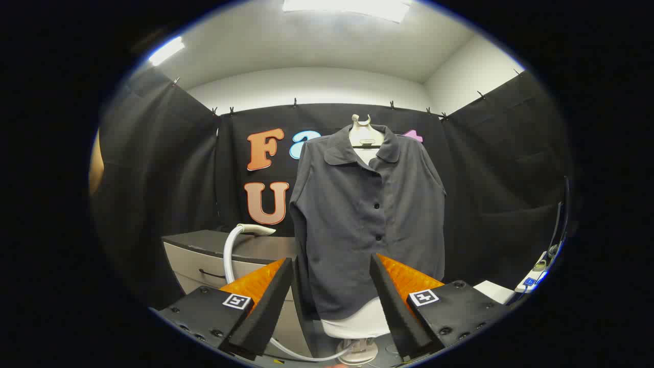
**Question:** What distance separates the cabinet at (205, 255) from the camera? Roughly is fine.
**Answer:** 38 cm.

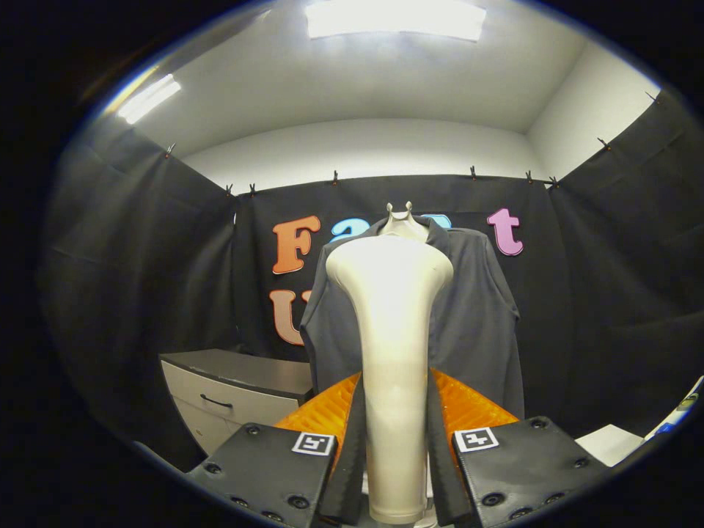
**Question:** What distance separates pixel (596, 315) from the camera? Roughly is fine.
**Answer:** 67 cm.

